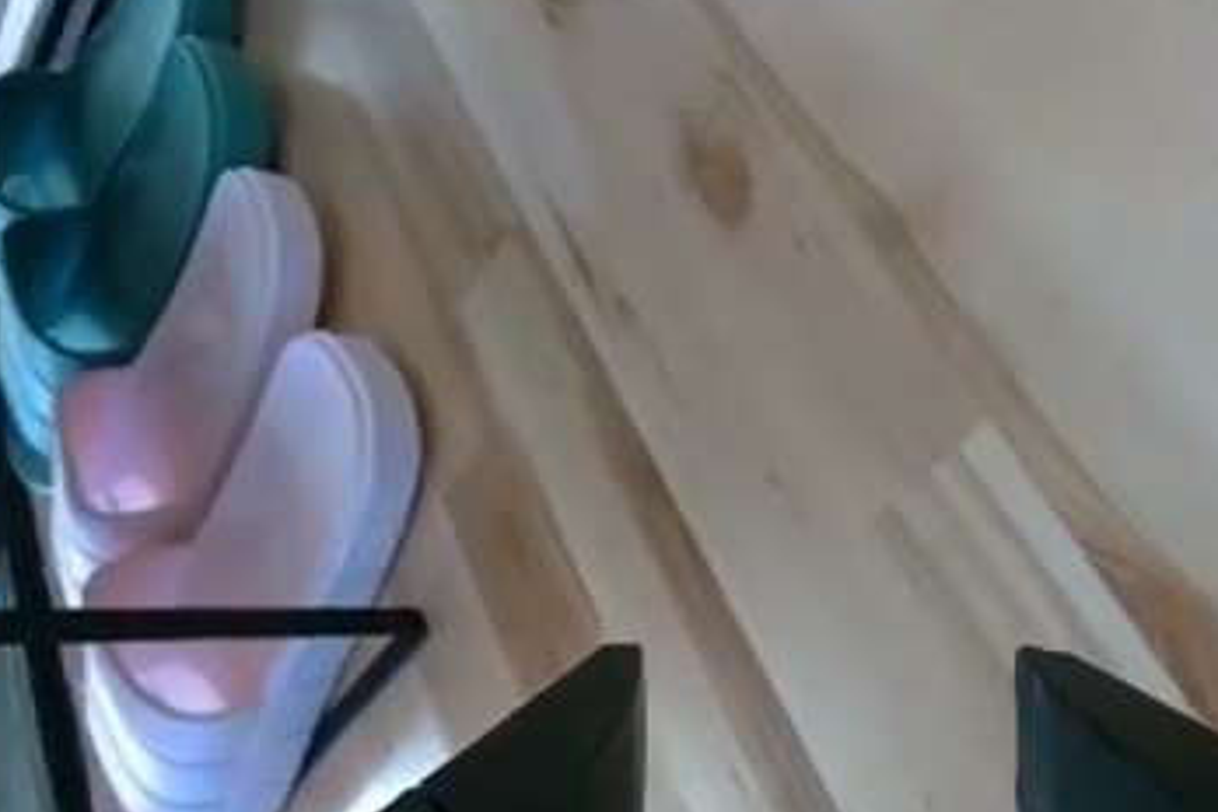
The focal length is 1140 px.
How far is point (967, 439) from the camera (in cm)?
26.0
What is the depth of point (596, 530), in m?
0.341
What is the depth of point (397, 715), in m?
0.402
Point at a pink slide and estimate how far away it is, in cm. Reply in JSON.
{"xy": [155, 414], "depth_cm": 48.6}
